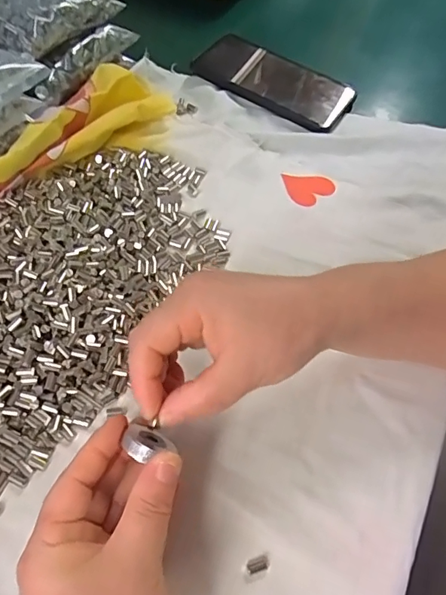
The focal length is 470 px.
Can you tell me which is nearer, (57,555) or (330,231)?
(57,555)

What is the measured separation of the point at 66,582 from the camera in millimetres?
188

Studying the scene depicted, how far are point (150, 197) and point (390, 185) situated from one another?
212mm

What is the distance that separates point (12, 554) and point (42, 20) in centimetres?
39.2

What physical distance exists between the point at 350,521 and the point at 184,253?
215 millimetres

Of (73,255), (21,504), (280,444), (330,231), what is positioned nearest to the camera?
(21,504)

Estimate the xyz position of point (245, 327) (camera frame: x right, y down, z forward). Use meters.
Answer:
(0.010, 0.015, 0.232)

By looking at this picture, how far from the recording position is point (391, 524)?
27.9 cm

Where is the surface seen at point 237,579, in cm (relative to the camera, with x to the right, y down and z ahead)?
(0.7, 15.1, 25.4)

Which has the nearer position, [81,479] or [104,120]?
[81,479]

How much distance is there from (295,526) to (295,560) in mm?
17

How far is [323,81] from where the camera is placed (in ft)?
1.618

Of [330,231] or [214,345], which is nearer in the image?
[214,345]

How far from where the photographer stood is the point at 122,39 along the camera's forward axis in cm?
45.8

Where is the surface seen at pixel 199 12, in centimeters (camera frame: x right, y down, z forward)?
(-3.2, -37.4, 61.2)

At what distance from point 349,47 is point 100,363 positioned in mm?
601

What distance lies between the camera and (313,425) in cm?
30.5

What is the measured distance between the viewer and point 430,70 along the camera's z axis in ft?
1.809

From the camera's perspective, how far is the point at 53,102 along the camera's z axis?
1.322 feet

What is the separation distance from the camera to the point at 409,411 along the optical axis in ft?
1.048

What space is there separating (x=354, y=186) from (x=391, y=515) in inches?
10.51

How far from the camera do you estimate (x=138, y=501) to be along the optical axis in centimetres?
20.8

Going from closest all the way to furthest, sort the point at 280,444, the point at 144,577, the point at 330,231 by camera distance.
1. the point at 144,577
2. the point at 280,444
3. the point at 330,231
